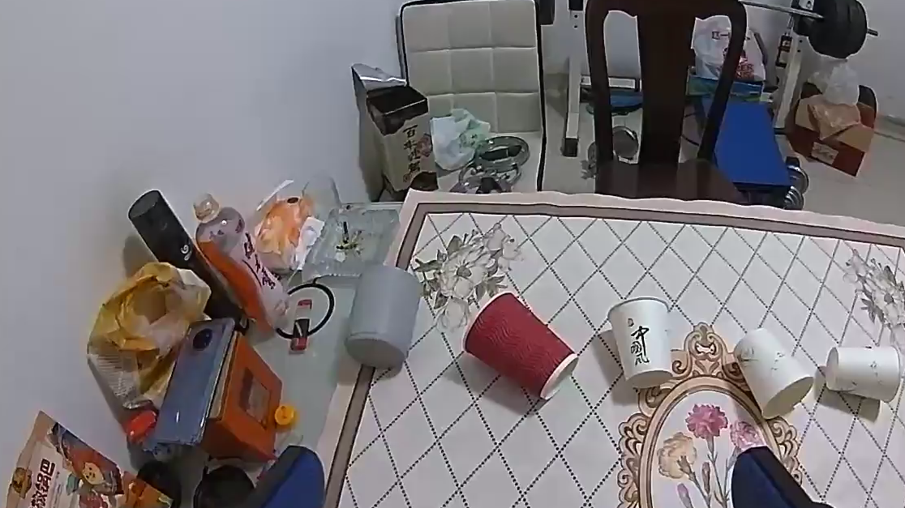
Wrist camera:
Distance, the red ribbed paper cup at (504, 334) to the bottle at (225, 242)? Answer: 0.351 meters
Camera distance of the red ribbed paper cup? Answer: 0.532 meters
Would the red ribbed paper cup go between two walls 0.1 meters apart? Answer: Yes
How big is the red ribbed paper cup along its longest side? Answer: 0.116 meters
